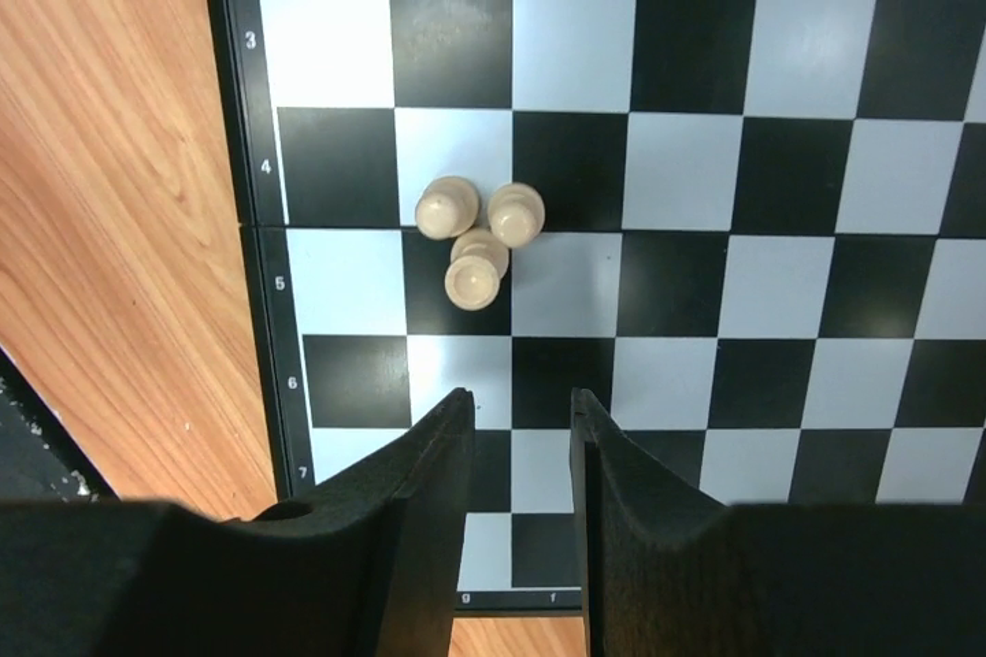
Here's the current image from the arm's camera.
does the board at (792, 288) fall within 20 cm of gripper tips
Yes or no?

Yes.

